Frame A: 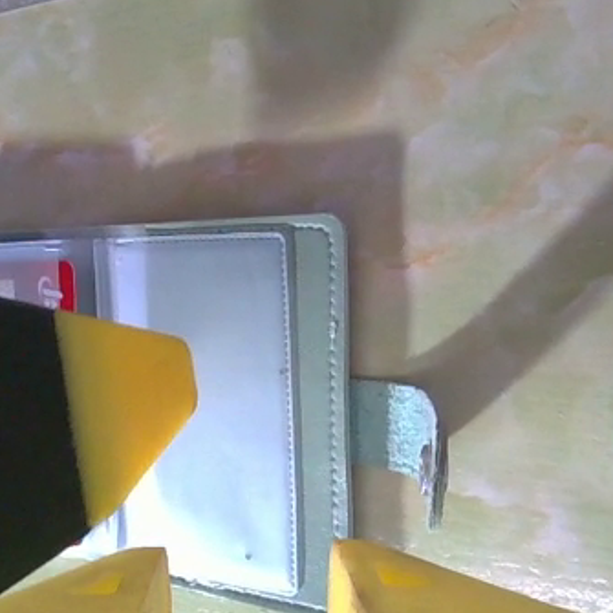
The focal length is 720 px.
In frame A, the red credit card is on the left.
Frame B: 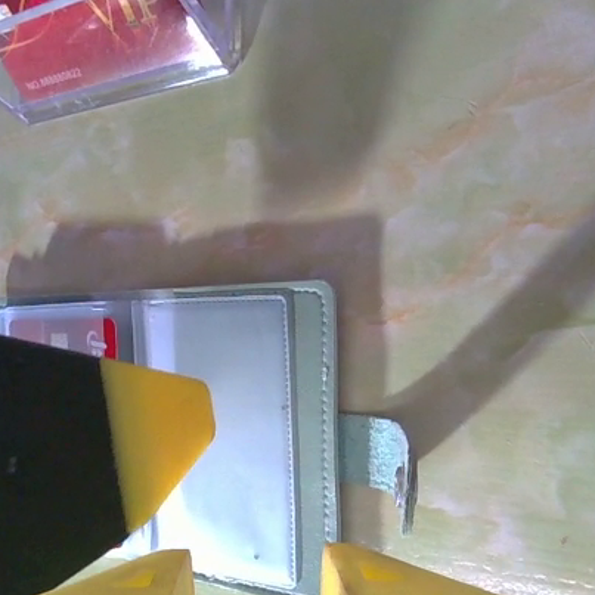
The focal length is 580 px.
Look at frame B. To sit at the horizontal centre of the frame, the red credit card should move right.
